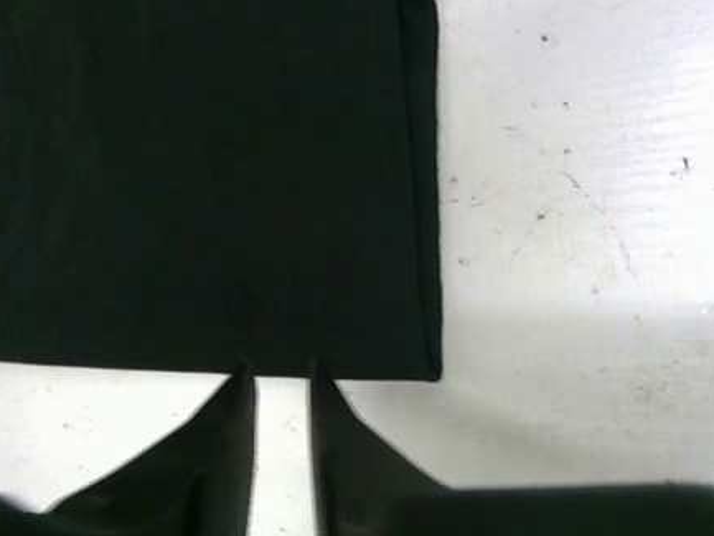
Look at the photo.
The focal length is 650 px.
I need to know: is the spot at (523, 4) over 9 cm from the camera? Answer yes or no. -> yes
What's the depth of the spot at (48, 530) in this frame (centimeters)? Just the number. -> 4
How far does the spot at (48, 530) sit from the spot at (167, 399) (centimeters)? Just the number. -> 22
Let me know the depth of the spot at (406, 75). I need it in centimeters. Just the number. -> 19
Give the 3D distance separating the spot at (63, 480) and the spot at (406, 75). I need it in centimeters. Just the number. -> 23
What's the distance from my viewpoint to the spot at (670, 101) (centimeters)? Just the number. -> 16
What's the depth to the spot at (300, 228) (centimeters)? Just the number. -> 21
